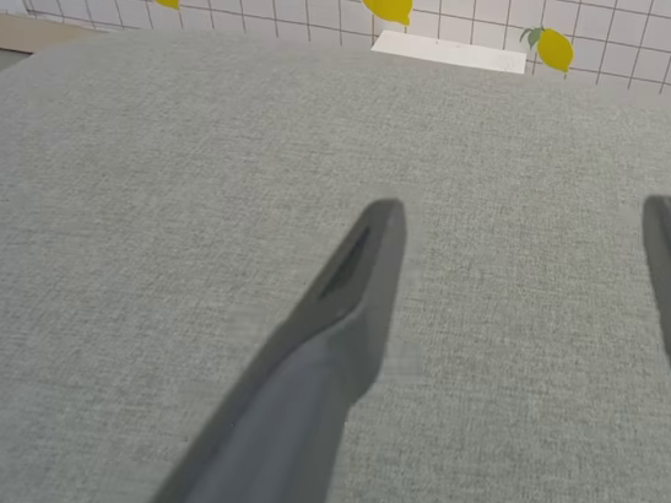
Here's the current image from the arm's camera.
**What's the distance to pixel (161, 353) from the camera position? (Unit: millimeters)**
227 mm.

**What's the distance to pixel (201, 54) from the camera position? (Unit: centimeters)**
39.5 cm.

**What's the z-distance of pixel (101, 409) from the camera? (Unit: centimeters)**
21.4 cm.

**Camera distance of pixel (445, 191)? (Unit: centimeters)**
27.7 cm.

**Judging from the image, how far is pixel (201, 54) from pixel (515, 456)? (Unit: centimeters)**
31.1 cm.

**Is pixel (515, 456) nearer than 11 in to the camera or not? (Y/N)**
Y.

